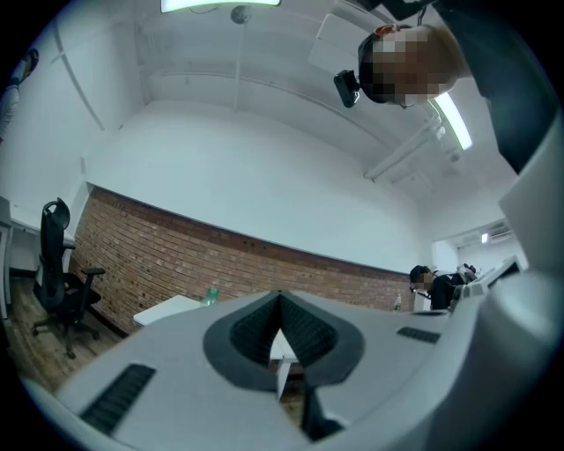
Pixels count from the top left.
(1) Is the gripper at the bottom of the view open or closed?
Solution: It appears to be closed.
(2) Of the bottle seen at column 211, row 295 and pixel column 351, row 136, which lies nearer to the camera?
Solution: the bottle seen at column 211, row 295
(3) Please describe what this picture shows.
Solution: The picture shows a wide-angle view from a gripper in a room with a brick and white wall, a black office chair, a white table, ceiling lights, and several people, one of whom is leaning in close to the camera from above.
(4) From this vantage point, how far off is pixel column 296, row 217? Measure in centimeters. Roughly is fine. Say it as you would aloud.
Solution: one hundred twenty-eight centimetres
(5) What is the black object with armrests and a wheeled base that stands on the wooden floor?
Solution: An office chair.
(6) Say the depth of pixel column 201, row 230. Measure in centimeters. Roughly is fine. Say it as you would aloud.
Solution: one hundred thirteen centimetres
